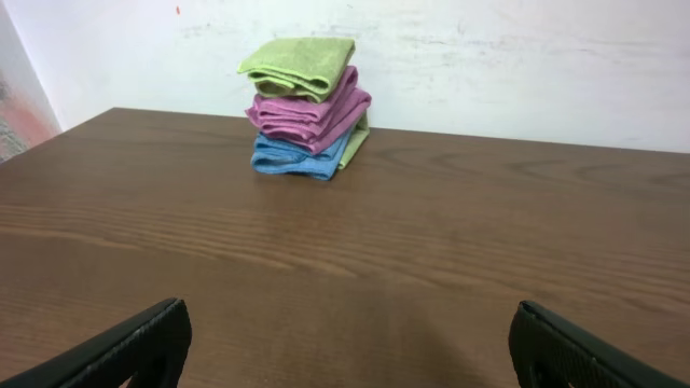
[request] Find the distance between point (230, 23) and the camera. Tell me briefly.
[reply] Looks like 59 centimeters.
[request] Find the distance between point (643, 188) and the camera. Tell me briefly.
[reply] Looks like 47 centimeters.
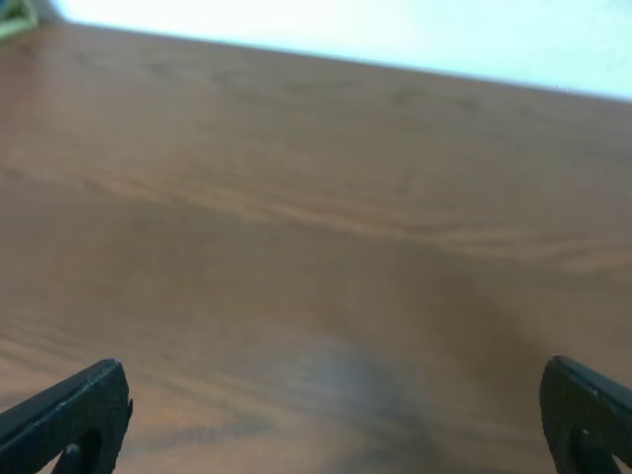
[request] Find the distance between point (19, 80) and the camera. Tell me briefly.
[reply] Looks like 54 centimeters.
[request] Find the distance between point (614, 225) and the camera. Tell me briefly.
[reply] Looks like 41 centimeters.
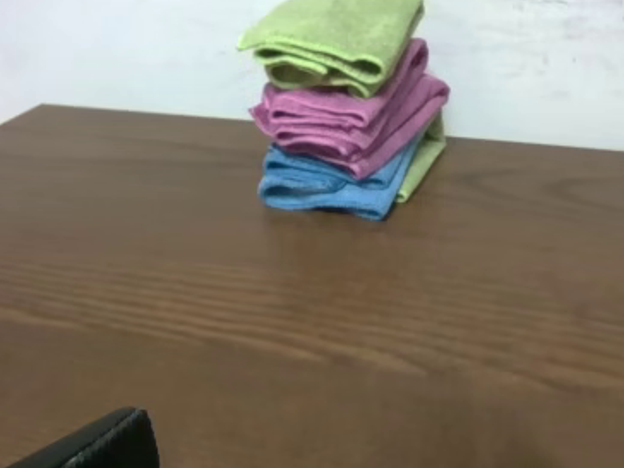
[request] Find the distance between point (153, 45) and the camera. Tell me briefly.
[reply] Looks like 69 centimeters.
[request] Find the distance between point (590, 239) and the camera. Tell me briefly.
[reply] Looks like 42 centimeters.
